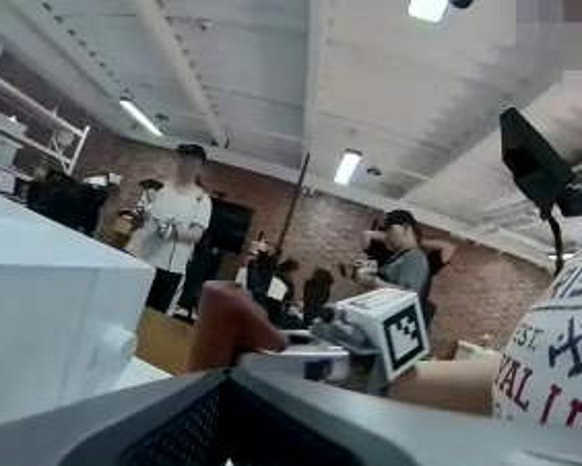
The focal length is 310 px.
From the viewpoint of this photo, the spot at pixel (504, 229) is 5.0m away.
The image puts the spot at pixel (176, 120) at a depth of 4.8m.
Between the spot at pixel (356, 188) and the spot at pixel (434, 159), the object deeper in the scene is the spot at pixel (356, 188).
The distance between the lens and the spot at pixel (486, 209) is 4.9m.
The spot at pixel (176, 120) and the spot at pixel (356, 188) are 3.3m apart.
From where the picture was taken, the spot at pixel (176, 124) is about 4.8m away.
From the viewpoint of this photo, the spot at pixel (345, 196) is 5.4m away.
